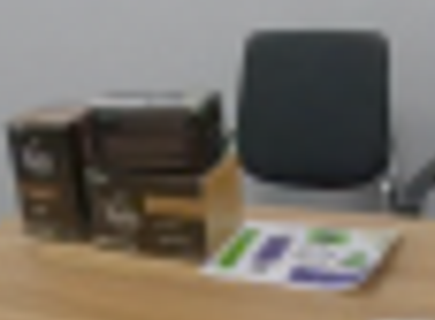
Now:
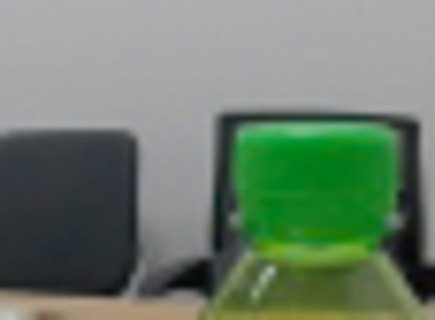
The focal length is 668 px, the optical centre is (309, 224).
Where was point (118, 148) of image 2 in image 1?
[370, 48]
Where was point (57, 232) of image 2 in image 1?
[312, 126]
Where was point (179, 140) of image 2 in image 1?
[420, 39]
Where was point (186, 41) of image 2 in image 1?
out of view
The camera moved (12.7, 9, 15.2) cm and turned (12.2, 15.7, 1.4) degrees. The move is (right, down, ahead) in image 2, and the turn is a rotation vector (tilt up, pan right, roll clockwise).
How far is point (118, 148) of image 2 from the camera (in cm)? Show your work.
In image 1: (370, 48)
Lens distortion: too large to triangulate
Depth ≈ 142.7 cm
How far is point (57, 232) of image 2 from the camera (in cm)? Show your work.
In image 1: (312, 126)
Lens distortion: too large to triangulate
Depth ≈ 139.3 cm
